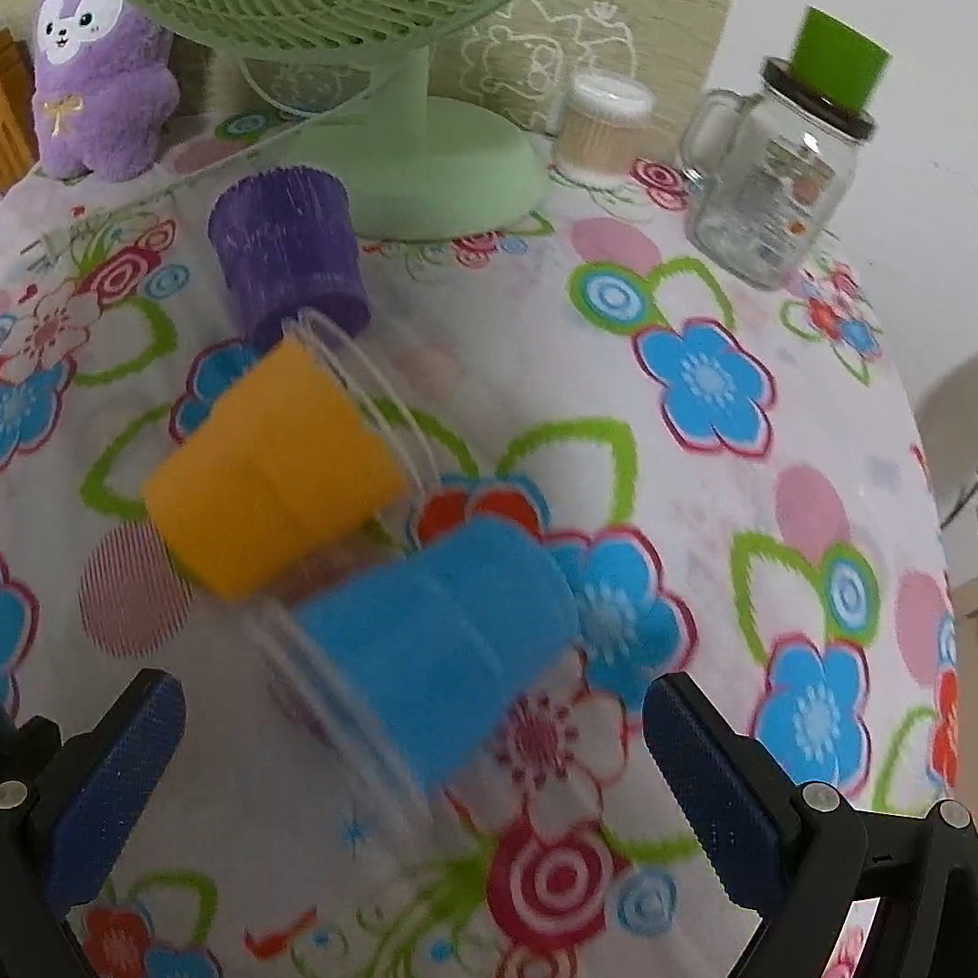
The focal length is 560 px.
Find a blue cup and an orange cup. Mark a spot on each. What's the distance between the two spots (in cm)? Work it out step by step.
Blue cup: at (435, 641), depth ≈ 13.8 cm
Orange cup: at (272, 478), depth ≈ 16.1 cm
Gap across the image ≈ 6.3 cm
Depth gap = 16.1 − 13.8 = 2.3 cm
Total distance = √(gap across the image² + depth gap²) = √(6.3² + 2.3²) = 6.7 cm
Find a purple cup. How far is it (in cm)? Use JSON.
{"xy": [285, 247], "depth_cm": 20.6}
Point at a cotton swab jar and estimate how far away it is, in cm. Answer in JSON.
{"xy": [602, 125], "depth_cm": 27.4}
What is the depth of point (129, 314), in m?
0.263
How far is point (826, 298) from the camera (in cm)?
29.5
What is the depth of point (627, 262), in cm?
28.6
